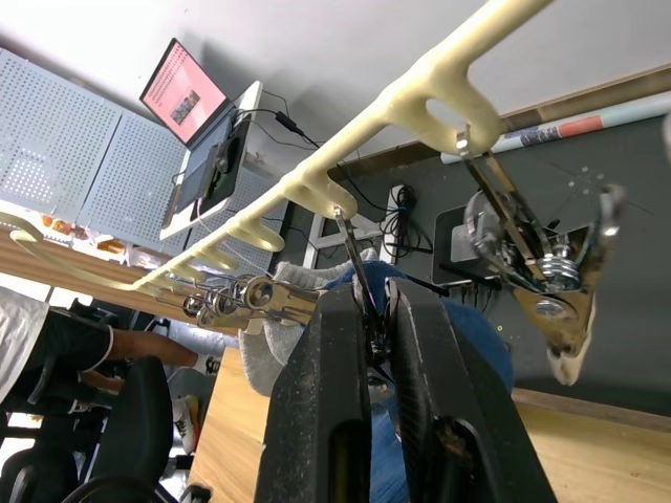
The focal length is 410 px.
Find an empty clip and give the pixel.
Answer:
(545, 283)

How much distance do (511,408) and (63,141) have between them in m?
1.763

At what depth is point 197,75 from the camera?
114.2 centimetres

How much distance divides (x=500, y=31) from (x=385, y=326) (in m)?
0.063

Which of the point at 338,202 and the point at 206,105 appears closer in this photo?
the point at 338,202

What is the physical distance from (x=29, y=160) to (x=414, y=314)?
68.29 inches

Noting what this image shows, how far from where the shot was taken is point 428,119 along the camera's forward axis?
3.45 inches

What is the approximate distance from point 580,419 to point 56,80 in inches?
70.48

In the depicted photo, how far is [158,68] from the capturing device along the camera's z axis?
1188 millimetres

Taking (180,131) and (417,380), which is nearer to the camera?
(417,380)

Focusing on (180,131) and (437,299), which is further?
(180,131)

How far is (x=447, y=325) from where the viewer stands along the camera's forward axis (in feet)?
0.250

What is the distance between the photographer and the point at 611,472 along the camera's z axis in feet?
0.761

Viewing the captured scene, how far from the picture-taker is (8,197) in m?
1.374

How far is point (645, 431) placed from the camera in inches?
8.98

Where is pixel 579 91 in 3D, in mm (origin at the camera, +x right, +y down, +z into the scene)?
(568, -370, 945)

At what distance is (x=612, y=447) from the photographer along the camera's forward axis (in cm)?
23.5

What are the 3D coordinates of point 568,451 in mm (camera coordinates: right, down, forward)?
(144, 124, 251)
